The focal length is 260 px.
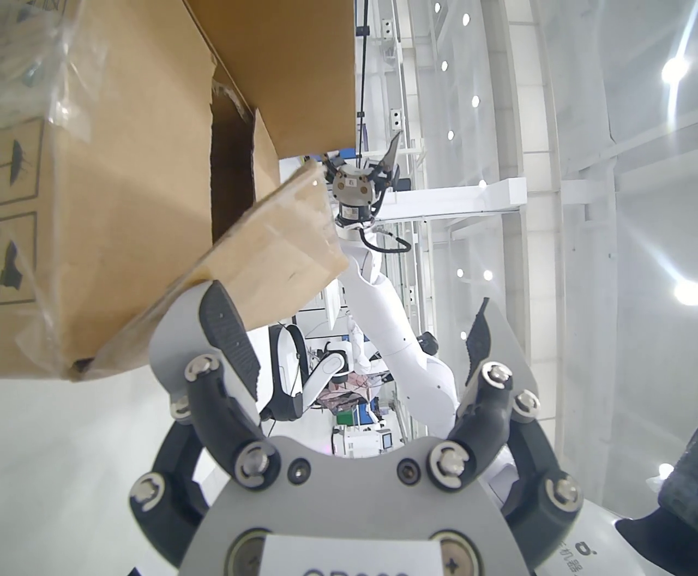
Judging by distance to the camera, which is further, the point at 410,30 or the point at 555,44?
the point at 410,30

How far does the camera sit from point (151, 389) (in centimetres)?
31.7

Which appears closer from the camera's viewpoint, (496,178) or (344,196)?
(344,196)

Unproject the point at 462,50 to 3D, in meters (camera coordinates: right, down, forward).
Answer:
(2.749, -6.220, 6.441)

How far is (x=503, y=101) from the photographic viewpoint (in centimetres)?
649.4

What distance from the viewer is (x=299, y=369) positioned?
2.114 metres

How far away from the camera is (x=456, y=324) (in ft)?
27.255

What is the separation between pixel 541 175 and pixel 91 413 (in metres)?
8.662

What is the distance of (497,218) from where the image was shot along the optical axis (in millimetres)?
7486

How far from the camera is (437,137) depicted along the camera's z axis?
7.587 meters

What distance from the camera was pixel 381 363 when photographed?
1843mm

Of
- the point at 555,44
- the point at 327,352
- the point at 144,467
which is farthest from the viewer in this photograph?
the point at 555,44

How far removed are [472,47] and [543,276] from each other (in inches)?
253.17

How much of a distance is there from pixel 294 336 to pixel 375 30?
8336mm

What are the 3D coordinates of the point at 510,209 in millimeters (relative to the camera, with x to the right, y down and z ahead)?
(4278, -2190, 7167)

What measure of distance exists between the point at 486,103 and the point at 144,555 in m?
8.731

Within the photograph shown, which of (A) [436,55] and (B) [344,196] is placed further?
(A) [436,55]

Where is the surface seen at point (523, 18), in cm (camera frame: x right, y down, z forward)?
(383.3, -619.4, 533.8)

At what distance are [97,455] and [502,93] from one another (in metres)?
9.042

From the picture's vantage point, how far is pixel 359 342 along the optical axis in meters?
1.868

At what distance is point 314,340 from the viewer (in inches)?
126.33

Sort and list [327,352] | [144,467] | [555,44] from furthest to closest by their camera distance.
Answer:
[555,44], [327,352], [144,467]

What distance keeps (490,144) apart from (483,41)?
247.6 centimetres
